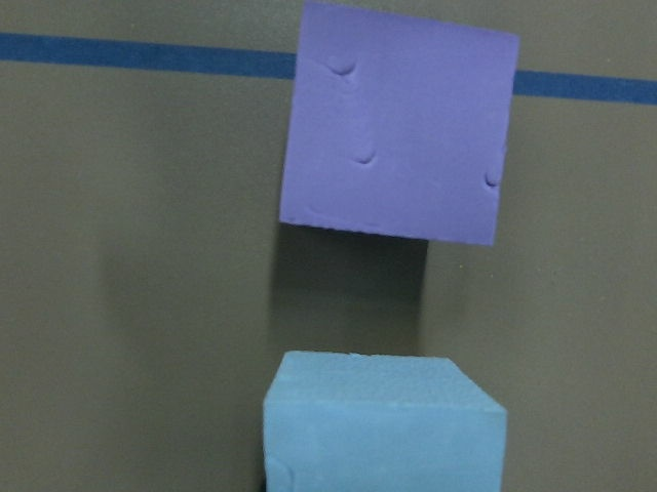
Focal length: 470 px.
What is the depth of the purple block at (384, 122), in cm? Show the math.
Physical span ≈ 5.9 cm
Edges: (292, 111), (505, 138)
Span in the image = √((505 - 292)² + (138 - 111)²) = 215 px
Distance from the camera = focal length · physical span / span in the image = 470 · 5.9 / 215 = 12.9 cm
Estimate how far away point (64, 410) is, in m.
0.184
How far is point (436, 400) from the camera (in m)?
0.112
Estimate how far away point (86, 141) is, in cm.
17.9
